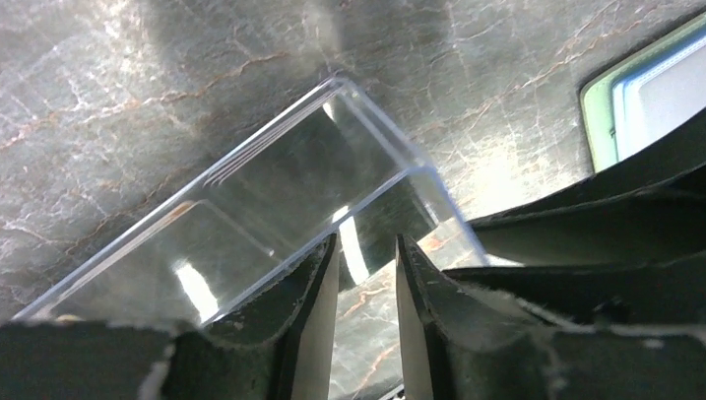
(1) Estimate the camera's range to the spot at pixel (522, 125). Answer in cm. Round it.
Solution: 19 cm
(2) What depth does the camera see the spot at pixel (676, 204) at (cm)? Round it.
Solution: 9 cm
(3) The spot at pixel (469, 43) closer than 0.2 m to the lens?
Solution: Yes
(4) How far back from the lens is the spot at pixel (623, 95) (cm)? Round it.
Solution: 18 cm
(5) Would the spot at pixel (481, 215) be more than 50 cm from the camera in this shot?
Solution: No
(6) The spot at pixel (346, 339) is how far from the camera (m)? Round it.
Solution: 0.26 m
